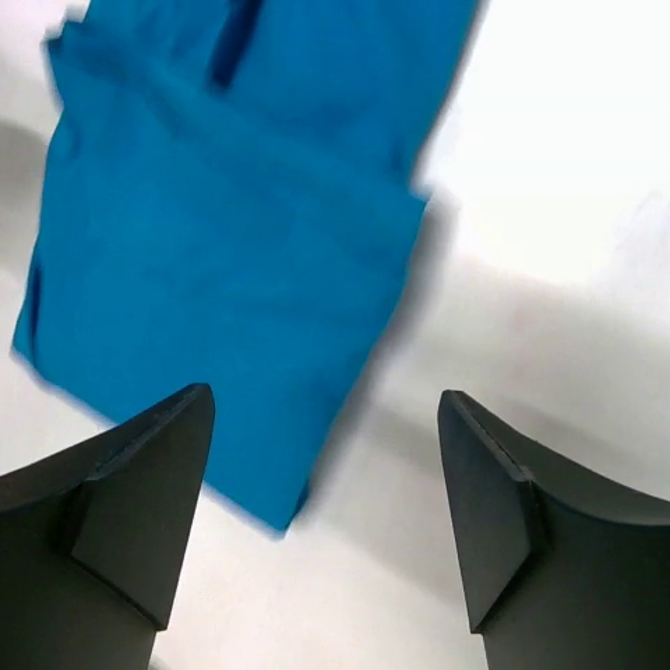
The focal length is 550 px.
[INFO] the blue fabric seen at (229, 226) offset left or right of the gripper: Left: 5 cm.
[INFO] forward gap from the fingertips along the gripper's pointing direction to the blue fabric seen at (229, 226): 12 cm.
